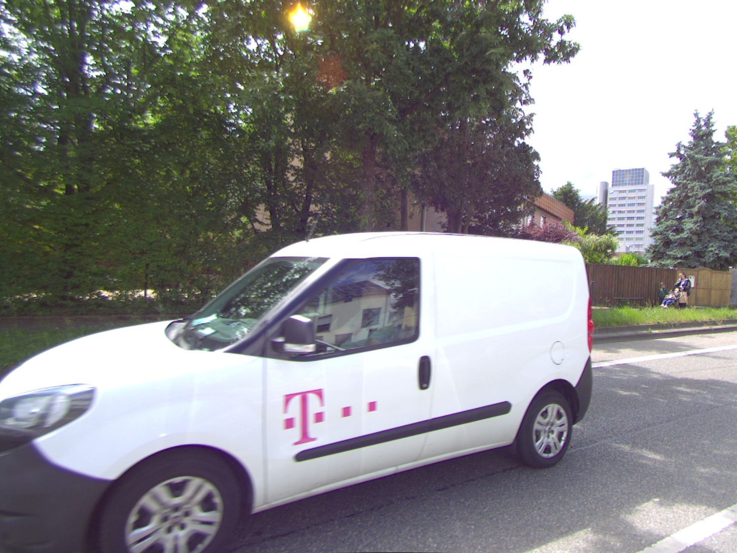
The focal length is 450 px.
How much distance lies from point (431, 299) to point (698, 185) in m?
27.6

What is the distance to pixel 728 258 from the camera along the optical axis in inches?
949

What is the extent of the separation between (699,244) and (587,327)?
25850mm

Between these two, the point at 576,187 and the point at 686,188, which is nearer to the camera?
the point at 686,188

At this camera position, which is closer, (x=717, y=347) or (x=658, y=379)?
(x=658, y=379)

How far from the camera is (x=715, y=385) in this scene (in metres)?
6.33

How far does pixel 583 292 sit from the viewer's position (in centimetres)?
376

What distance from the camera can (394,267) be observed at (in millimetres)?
3374

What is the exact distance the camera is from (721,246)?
77.3 ft

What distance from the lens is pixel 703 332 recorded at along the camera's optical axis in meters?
12.5

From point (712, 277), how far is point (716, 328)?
30.4 feet

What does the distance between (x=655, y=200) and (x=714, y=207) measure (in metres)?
3.69

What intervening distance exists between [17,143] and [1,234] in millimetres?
2044

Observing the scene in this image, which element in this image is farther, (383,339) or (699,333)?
(699,333)

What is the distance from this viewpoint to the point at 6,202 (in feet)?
32.4

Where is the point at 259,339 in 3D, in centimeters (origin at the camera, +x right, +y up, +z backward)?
(-72, -40, -306)

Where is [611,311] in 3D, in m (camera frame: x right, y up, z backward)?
(2.19, -0.30, -3.96)

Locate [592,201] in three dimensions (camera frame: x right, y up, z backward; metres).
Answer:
(18.97, 6.15, -37.42)

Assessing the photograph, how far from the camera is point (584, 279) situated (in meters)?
3.80

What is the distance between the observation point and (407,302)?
10.1 feet

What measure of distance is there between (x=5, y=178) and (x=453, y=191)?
32.9 ft

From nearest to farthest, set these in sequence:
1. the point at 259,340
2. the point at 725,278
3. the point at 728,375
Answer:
the point at 259,340, the point at 728,375, the point at 725,278

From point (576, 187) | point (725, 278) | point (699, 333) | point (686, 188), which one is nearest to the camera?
point (699, 333)
